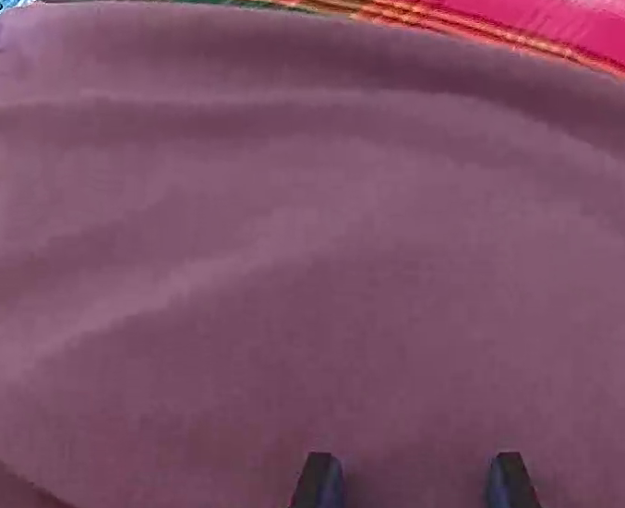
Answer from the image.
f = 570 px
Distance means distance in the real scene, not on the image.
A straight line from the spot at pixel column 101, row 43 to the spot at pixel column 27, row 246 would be 10.8 cm long.
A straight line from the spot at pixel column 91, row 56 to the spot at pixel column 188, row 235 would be 12.7 cm long.
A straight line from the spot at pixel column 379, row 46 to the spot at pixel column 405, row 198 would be 6.8 cm long.
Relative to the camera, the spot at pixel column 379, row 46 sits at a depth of 19.3 cm.
